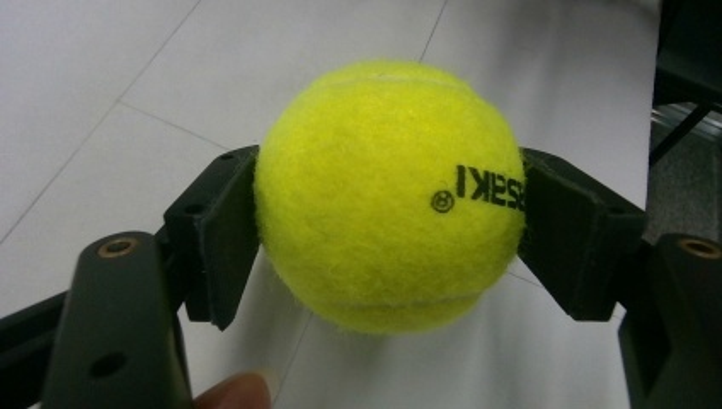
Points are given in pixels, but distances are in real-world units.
(1) Straight-line distance, the spot at (x=537, y=259) to the spot at (x=492, y=247)? No need to be exact.
Solution: ~3 centimeters
(2) What is the distance between the camera and the spot at (x=537, y=259)? No need to be exact.
Solution: Its depth is about 9 centimeters.
(3) Compute the depth of the spot at (x=310, y=321) in camera coordinates. No need to be exact.
Solution: Roughly 12 centimeters from the viewpoint.
(4) From the spot at (x=26, y=65), how far is the spot at (x=305, y=246)? No need to be exact.
Solution: 14 centimeters or so.
(5) Does the spot at (x=26, y=65) fall at a range of less than 20 centimeters from the camera? Reply YES or NO.
Solution: YES
(6) What's the range from the camera to the spot at (x=561, y=339)? No need to be exact.
Solution: The spot at (x=561, y=339) sits about 13 centimeters away.
